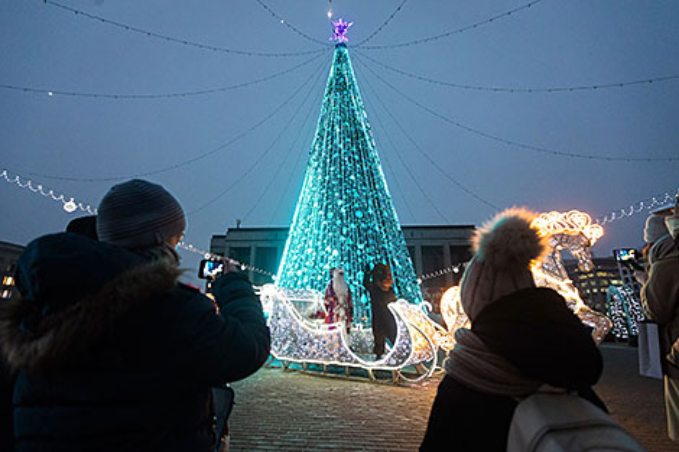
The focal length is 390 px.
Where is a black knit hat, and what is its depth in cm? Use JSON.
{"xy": [139, 215], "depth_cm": 108.6}
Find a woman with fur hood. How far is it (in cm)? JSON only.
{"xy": [507, 341], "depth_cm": 106.7}
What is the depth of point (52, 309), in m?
0.884
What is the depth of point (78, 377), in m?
0.887
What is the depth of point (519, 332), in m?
1.061
